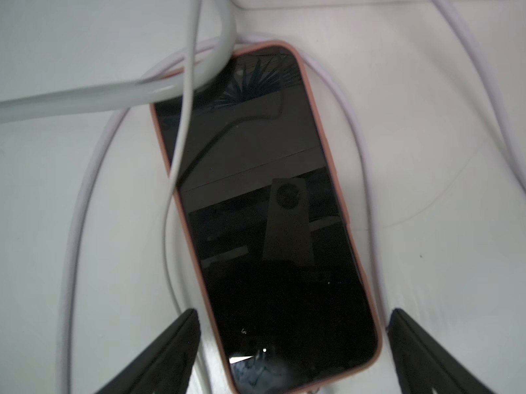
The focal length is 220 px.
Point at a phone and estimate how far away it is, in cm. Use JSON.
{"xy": [284, 283], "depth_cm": 10.1}
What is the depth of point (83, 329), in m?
0.108
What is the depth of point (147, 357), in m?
0.068
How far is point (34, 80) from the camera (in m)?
0.112
